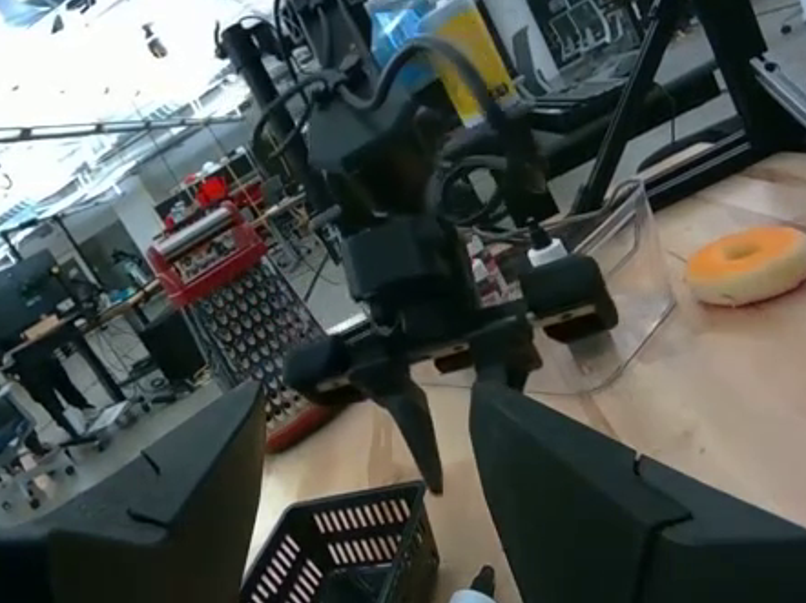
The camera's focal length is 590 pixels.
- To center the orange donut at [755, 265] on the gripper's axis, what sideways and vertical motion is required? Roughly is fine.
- Move the gripper 31cm right and 7cm down.
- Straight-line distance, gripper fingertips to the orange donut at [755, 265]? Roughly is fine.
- The orange donut at [755, 265] is 44cm away.
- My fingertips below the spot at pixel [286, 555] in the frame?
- No.
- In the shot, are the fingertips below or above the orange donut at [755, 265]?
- The fingertips appear below the orange donut at [755, 265] in the shot.
